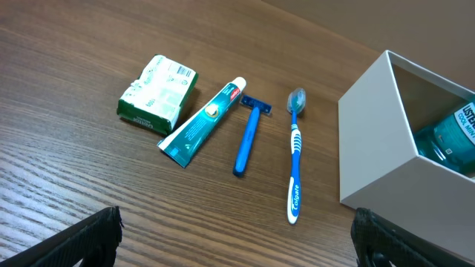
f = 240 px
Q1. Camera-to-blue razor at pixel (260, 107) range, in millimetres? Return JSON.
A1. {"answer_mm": 309}

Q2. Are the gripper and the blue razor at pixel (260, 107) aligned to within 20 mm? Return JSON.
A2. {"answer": false}

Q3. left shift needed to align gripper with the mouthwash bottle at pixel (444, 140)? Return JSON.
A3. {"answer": false}

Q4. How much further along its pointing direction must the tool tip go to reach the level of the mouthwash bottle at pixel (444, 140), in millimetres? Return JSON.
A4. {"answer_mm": 216}

